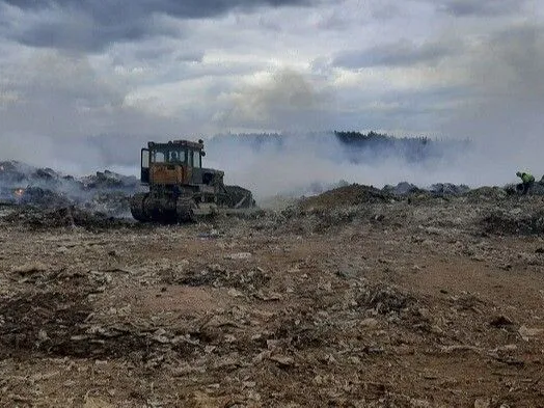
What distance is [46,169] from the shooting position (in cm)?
5117

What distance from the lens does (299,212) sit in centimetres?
2391

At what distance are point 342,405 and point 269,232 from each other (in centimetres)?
1239

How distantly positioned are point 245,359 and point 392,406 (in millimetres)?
1647

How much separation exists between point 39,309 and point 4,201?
24.7m

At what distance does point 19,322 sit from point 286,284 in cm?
360

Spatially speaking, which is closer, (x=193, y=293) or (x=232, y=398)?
(x=232, y=398)

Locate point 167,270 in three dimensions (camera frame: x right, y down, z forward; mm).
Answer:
(-1571, 1001, 10332)

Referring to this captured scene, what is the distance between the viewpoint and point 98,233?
17.9 meters

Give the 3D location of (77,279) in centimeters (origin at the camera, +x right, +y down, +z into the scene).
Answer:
(-274, 107, 962)

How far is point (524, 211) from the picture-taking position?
1940cm

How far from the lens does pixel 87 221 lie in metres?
20.5

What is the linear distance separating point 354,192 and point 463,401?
2251 centimetres

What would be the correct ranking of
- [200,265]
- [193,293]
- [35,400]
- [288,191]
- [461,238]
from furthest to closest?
1. [288,191]
2. [461,238]
3. [200,265]
4. [193,293]
5. [35,400]

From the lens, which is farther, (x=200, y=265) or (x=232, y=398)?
(x=200, y=265)

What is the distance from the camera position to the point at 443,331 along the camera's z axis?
7.49 meters

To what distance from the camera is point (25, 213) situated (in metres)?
23.8

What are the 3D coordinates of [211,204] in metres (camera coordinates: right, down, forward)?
(-2.06, 0.00, 23.25)

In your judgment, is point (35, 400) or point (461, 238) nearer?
point (35, 400)

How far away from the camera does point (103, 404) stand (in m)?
5.57

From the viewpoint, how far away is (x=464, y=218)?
61.8 ft

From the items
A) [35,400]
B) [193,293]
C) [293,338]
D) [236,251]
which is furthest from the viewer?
[236,251]

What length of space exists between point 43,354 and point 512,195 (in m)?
22.5
